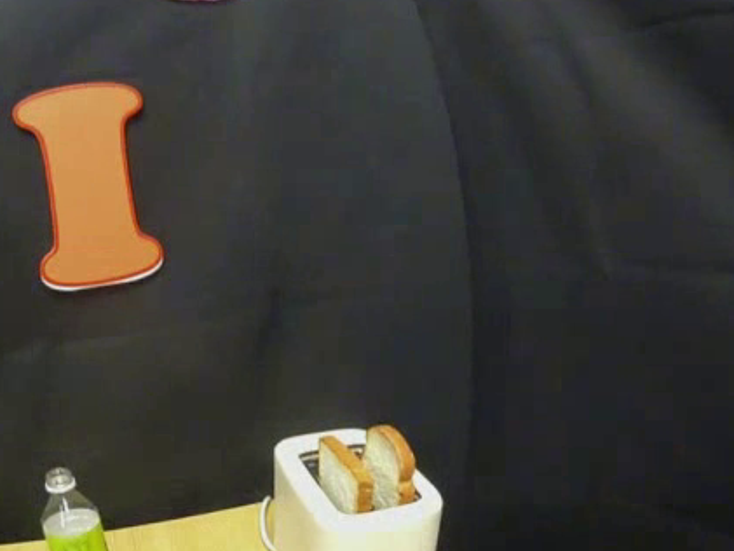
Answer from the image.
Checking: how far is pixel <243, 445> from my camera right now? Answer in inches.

~28.9in

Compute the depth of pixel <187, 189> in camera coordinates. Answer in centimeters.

~67.4cm

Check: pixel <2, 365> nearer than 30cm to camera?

no

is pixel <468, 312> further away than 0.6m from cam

yes

